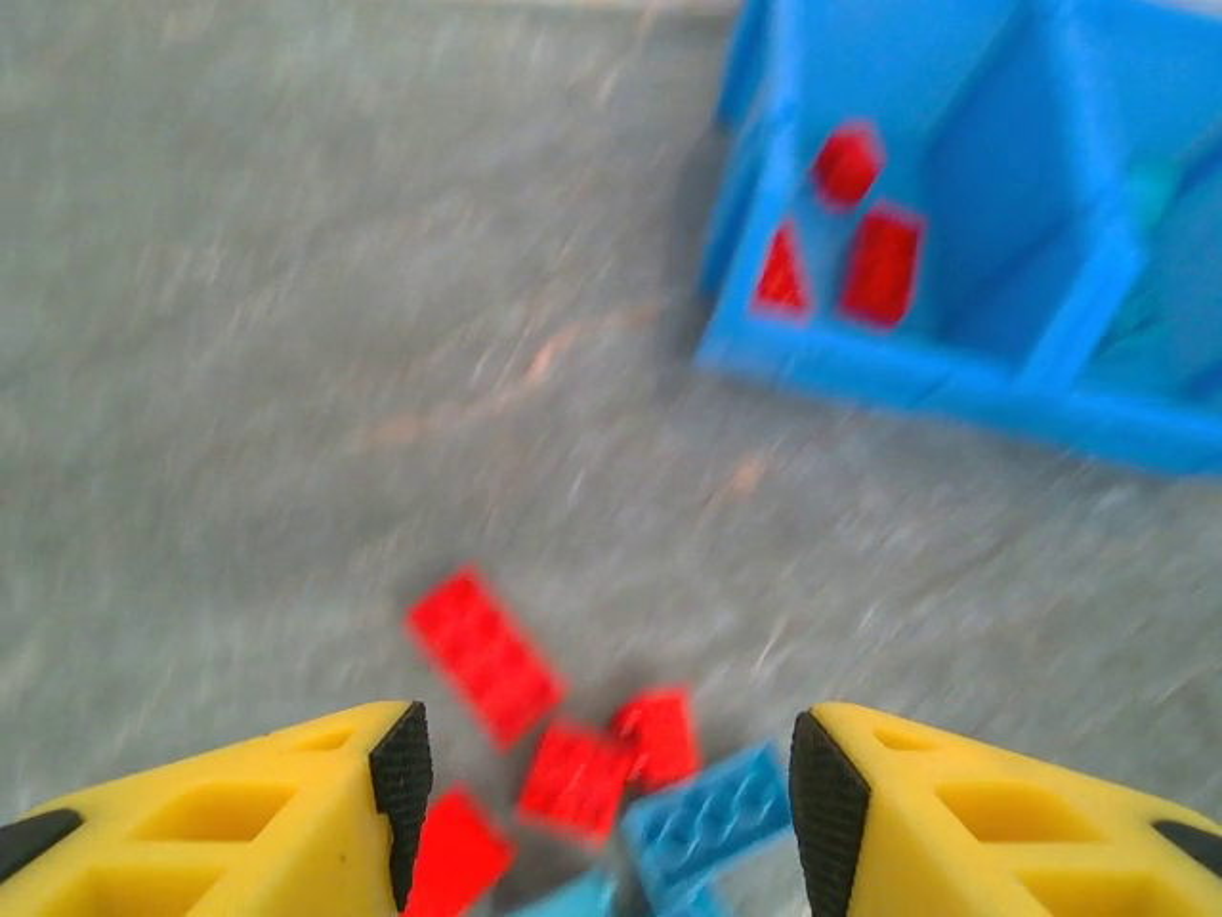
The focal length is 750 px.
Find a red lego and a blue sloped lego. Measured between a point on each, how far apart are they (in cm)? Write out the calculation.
Red lego: at (464, 629), depth ≈ 28.9 cm
Blue sloped lego: at (684, 831), depth ≈ 27.1 cm
Difference in the image plane ≈ 10.8 cm
Depth difference = 28.9 - 27.1 = 1.8 cm
Distance = √(difference in the image plane² + depth difference²) = √(10.8² + 1.8²) = 10.9 cm
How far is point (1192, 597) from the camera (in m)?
0.38
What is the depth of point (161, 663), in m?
0.28
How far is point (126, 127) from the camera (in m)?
0.38
